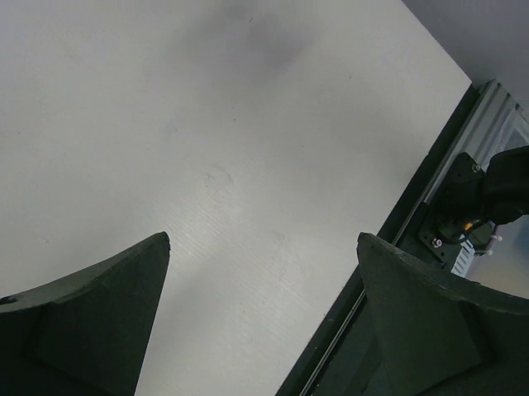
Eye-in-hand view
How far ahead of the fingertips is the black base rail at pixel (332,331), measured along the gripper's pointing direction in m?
0.056
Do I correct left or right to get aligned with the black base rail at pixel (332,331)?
right
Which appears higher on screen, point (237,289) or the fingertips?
the fingertips
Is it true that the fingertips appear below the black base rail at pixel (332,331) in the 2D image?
no
